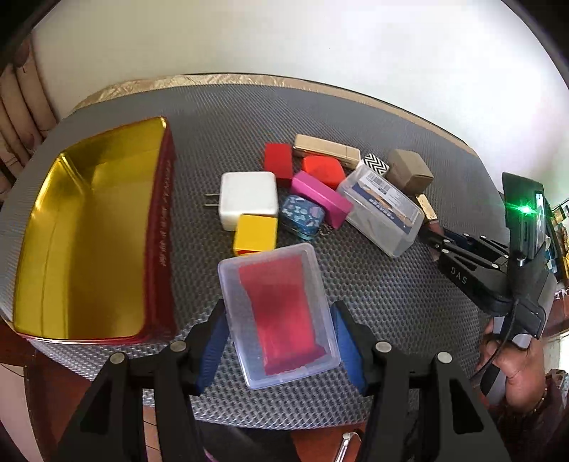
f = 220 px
the red block @ column 277, row 153 aperture needed (metres)	0.034
nearer of the yellow box @ column 255, row 231 and the red block @ column 277, row 153	yellow box
